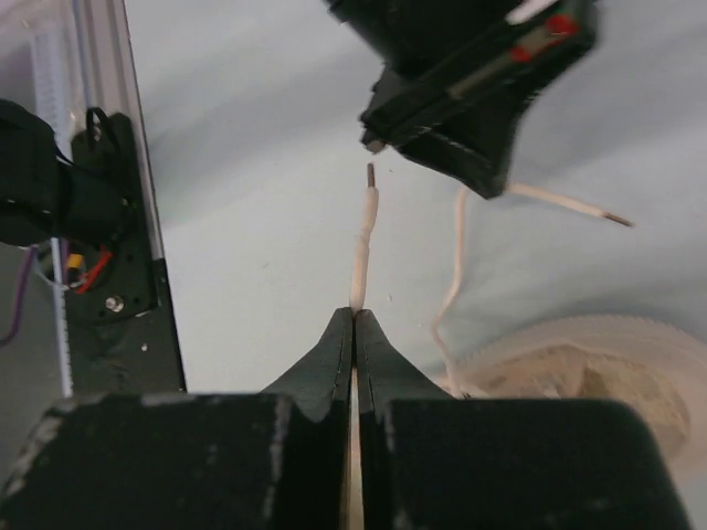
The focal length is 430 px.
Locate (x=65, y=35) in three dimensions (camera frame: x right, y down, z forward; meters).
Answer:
(-0.321, -0.254, 0.469)

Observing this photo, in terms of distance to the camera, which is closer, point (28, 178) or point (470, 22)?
point (470, 22)

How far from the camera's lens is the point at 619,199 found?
0.28 metres

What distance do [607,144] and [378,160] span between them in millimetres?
157

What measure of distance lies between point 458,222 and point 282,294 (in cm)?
14.7

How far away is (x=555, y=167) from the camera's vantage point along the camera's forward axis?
29.1 centimetres

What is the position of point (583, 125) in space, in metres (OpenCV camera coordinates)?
(0.152, -0.096, 0.289)

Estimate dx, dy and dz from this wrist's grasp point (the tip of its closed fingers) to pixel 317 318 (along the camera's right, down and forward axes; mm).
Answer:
(-30, 22, 181)

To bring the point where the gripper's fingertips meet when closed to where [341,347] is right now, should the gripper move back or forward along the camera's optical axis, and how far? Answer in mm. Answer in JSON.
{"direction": "back", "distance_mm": 44}

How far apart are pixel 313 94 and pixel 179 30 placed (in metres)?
0.17

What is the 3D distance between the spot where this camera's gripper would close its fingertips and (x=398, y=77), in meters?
0.11

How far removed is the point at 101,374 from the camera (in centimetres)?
38.4

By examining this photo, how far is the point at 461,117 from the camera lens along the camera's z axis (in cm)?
20.1

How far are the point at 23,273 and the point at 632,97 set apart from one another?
0.55 m

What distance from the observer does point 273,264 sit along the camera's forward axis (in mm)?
350

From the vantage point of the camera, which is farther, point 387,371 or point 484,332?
point 484,332

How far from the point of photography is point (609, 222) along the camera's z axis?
0.905 ft

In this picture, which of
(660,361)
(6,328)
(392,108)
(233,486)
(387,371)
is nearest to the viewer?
(233,486)

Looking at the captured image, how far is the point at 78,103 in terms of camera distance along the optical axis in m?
0.45

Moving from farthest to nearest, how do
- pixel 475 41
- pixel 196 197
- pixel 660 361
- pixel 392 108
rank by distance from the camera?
pixel 196 197 > pixel 660 361 > pixel 392 108 > pixel 475 41

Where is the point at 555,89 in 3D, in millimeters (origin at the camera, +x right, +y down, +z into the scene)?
(137, -124, 298)

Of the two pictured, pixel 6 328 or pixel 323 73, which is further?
pixel 6 328

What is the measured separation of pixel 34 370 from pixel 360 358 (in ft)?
1.48

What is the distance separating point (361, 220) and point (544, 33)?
0.666ft

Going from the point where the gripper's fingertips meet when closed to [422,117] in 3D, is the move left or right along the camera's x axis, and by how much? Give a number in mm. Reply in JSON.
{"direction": "right", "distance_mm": 29}

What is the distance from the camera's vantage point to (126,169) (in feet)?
1.32

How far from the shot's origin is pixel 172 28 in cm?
42.4
